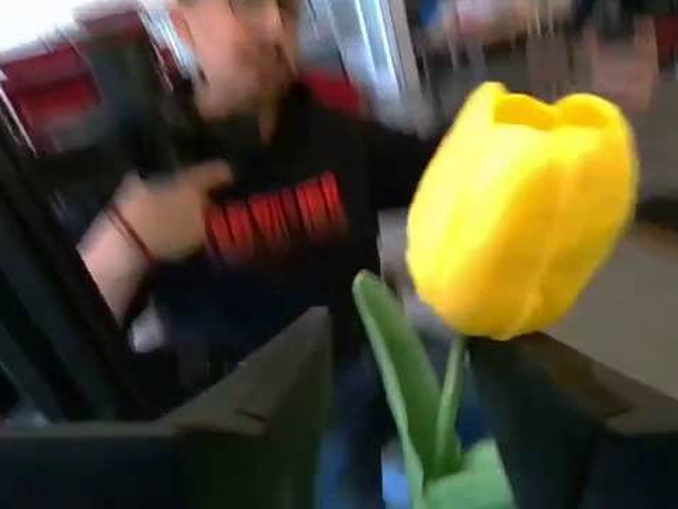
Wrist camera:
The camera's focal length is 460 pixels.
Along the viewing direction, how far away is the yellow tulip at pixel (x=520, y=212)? 70 millimeters.
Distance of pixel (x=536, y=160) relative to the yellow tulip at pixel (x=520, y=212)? 8 millimeters.
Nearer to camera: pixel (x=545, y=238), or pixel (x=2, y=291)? Pixel (x=545, y=238).
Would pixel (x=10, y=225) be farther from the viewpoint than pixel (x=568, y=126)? Yep.
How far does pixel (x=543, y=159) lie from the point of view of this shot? 67 millimeters.
